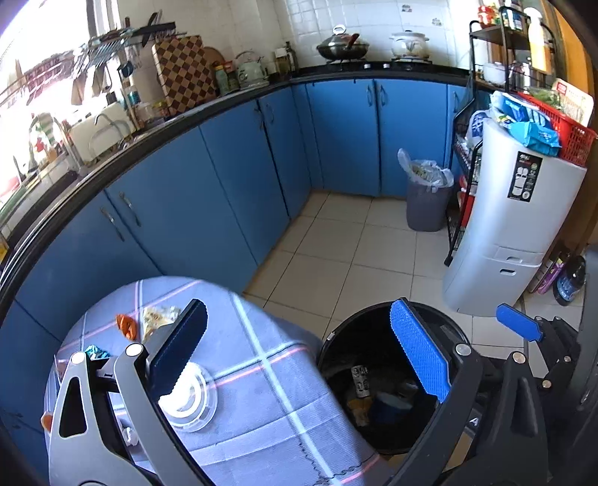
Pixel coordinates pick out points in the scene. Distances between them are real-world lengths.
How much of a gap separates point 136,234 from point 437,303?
3.514 ft

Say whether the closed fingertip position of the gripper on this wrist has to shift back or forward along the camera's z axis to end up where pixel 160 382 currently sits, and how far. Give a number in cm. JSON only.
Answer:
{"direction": "back", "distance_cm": 7.1}

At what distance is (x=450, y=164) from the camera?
93.0 cm

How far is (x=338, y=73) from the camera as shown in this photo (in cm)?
92.2

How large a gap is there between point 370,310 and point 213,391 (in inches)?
8.98

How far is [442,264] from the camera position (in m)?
0.93

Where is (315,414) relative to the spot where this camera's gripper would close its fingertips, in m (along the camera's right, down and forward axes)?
(0.016, 0.122, 0.035)

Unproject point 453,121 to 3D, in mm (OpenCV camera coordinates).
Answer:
(716, -549, 782)

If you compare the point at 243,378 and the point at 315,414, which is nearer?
the point at 315,414

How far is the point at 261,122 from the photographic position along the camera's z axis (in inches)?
35.72

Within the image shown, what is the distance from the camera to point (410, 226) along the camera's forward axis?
44.66 inches

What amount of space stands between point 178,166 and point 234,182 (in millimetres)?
269

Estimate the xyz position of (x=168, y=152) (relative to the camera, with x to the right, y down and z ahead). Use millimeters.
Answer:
(-371, -252, 550)

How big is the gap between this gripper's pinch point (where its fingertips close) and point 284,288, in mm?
903

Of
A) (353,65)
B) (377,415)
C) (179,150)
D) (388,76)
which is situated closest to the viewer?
(377,415)

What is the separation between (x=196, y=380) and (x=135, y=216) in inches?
18.82

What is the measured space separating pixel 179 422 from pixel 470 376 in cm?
26.4

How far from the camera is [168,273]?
2.054 ft

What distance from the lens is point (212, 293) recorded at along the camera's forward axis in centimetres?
29.3

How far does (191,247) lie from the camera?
698mm

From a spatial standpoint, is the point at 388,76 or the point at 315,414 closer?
the point at 315,414

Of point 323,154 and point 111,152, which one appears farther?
point 323,154

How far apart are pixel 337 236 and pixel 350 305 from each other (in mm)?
417

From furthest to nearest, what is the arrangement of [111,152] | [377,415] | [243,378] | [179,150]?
[111,152] → [179,150] → [377,415] → [243,378]

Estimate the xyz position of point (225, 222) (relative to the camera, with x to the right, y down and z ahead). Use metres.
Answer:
(-0.272, -0.069, 0.834)

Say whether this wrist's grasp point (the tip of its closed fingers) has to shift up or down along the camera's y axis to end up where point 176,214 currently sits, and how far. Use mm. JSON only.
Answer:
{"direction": "up", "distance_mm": 114}

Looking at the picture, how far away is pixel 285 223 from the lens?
49.73 inches
